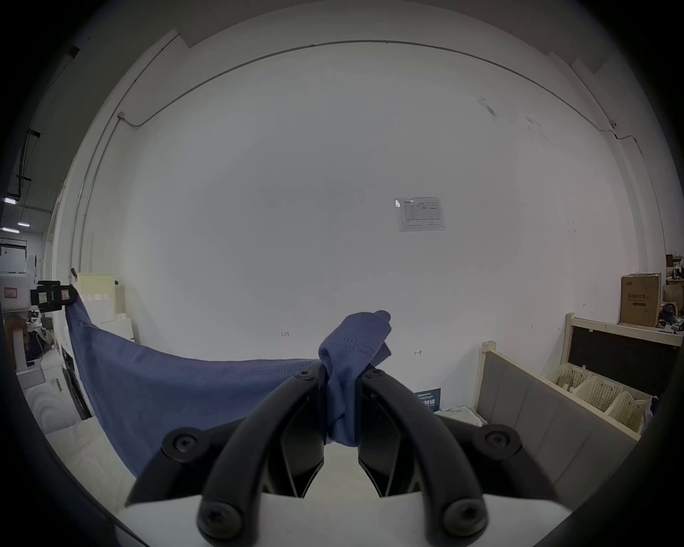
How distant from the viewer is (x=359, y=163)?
0.892m

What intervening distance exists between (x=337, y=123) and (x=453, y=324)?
3.908 ft

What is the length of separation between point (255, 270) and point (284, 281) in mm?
158

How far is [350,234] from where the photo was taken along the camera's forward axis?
88.9cm

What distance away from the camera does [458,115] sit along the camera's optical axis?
857 mm

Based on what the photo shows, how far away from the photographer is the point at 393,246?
0.874 m

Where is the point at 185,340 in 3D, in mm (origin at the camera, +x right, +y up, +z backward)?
(-949, -405, -946)

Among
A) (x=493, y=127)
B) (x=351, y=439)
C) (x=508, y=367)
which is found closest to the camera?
(x=351, y=439)

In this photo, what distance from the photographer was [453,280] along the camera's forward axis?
84.9 cm

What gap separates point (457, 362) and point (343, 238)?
82.1 cm

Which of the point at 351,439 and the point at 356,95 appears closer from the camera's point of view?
the point at 351,439

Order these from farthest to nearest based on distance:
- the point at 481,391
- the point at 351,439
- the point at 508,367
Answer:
the point at 481,391
the point at 508,367
the point at 351,439

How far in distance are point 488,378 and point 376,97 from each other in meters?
1.601

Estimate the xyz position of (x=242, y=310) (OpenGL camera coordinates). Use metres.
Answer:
(-0.493, -0.181, -0.919)

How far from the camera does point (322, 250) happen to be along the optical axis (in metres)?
0.896

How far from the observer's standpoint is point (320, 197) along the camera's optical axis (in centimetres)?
90.2

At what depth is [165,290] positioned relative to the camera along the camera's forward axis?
96.8cm

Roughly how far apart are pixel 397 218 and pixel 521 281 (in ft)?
2.547

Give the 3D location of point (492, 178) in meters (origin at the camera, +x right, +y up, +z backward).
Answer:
(0.828, 0.527, -0.838)

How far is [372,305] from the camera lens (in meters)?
0.875

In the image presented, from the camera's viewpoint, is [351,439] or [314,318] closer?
[351,439]

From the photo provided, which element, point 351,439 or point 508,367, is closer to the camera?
point 351,439

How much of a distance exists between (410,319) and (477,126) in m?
1.237
